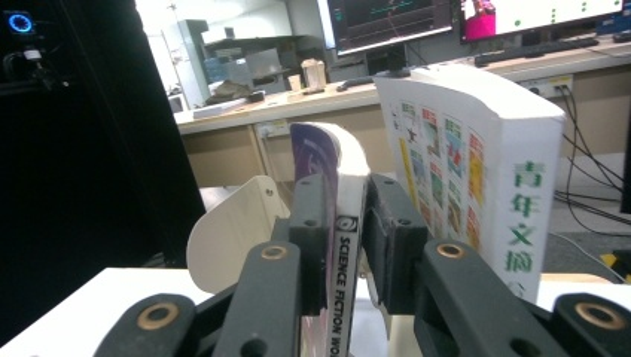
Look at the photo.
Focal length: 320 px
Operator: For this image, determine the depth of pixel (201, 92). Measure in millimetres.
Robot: Roughly 4342 millimetres from the viewpoint.
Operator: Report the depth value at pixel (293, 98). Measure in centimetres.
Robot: It's 165.3 centimetres away.
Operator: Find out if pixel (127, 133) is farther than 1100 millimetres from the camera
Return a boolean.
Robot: true
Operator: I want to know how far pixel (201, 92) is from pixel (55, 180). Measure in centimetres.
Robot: Estimated: 334.5 centimetres.
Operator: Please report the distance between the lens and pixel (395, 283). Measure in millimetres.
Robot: The depth is 77 millimetres.
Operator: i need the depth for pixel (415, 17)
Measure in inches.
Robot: Approximately 65.1 inches.
